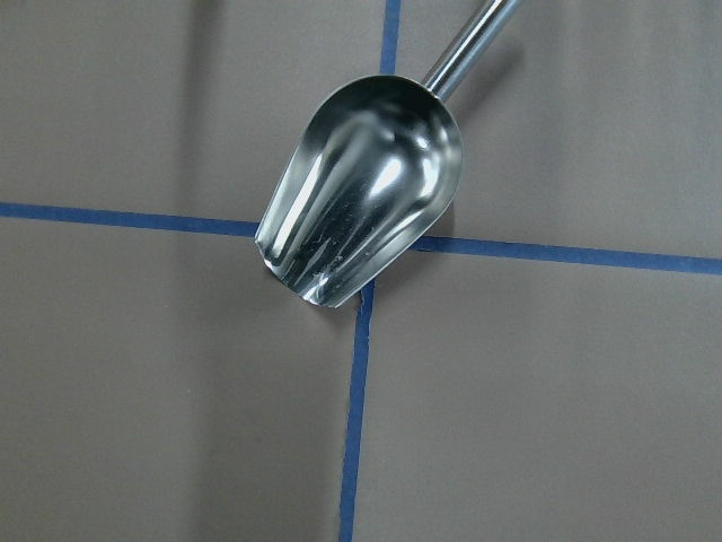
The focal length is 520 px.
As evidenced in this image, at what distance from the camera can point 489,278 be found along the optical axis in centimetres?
33.9

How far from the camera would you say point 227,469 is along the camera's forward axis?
0.345 m

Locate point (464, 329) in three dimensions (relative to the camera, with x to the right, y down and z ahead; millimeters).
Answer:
(66, 39, 338)

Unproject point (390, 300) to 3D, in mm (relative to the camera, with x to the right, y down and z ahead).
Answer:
(19, 21, 342)

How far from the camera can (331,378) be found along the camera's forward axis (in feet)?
1.126

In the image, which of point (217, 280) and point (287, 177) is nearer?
point (287, 177)

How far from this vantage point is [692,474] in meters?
0.325

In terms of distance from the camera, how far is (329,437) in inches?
13.44

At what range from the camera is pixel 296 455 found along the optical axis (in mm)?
342

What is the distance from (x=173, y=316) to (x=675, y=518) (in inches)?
13.66

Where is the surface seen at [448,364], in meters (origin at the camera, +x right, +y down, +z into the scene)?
(0.056, 0.061, 0.338)

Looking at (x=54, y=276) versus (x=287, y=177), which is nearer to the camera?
(x=287, y=177)

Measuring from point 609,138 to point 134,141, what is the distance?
317mm

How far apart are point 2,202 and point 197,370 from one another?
183 mm

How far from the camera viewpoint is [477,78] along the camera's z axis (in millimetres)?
345

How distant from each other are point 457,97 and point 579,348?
0.181 m

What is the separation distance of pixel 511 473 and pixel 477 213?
16.8 cm

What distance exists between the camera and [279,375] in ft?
1.134

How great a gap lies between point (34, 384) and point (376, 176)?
27.2 centimetres

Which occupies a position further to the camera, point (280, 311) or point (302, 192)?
point (280, 311)

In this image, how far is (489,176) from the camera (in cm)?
34.2
